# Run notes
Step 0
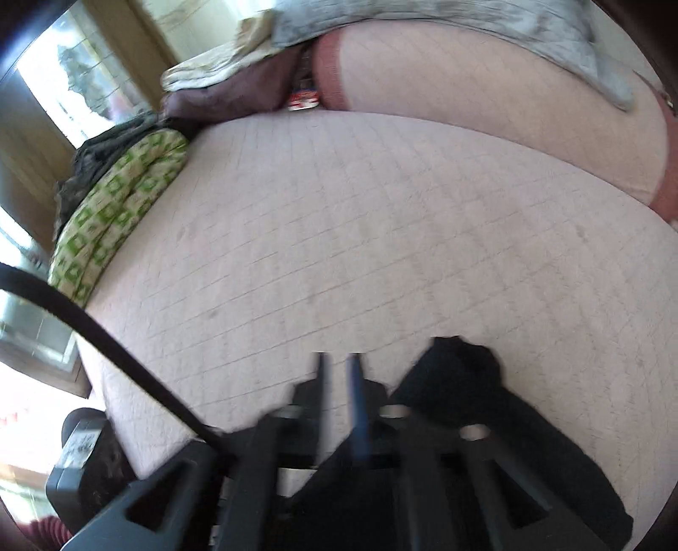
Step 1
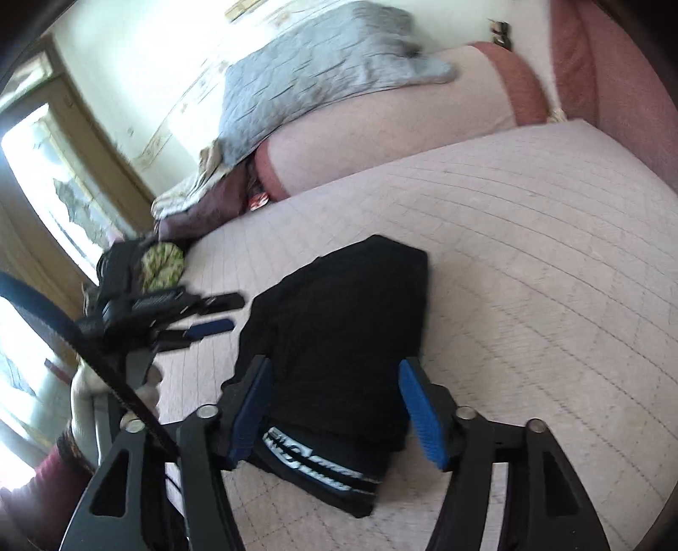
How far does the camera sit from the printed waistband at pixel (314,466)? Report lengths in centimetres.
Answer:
12.4 centimetres
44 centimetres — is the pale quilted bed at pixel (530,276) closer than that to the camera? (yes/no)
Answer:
Yes
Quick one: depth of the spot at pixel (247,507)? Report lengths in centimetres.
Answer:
15.3 centimetres
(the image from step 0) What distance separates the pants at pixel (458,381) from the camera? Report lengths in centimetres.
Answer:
16.8 centimetres
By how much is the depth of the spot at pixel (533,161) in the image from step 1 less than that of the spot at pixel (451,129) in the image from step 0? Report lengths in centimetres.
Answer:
6.1 centimetres
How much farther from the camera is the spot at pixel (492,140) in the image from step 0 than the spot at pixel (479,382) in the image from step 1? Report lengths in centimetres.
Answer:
15.2 centimetres
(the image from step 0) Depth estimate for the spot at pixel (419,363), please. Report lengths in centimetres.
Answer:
18.5 centimetres
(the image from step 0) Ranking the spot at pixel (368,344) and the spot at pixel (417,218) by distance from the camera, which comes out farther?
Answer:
The spot at pixel (417,218)
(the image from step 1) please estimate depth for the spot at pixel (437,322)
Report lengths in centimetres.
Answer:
20.3 centimetres
